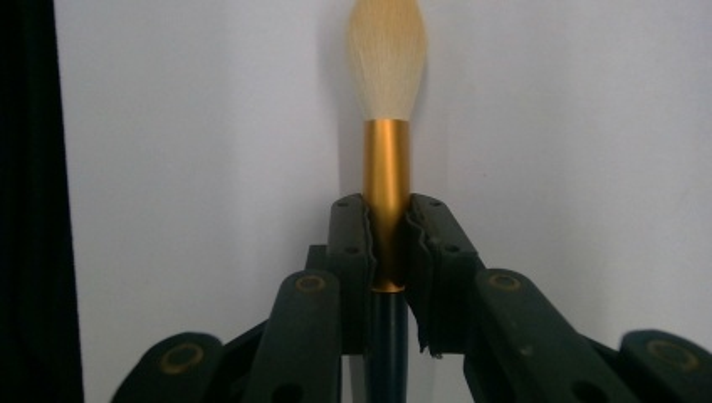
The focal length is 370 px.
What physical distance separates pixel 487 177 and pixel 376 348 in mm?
61

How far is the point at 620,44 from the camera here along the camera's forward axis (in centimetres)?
11.1

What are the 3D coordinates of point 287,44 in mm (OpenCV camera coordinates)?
(-19, -45, 105)

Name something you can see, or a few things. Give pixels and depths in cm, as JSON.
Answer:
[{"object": "makeup brush", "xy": [387, 163], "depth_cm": 8.7}]

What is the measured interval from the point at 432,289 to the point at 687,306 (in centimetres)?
10.9

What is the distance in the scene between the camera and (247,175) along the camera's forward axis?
0.11m

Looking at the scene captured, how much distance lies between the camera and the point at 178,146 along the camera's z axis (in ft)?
0.35

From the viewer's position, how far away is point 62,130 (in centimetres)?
10.6

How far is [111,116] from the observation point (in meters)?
0.10

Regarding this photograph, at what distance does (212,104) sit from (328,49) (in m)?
0.04

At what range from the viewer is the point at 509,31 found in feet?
0.36

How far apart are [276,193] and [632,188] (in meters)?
0.11

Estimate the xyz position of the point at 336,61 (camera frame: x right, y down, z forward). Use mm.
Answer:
(-5, -41, 107)

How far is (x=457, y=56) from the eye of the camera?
0.11 meters

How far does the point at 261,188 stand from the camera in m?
0.11
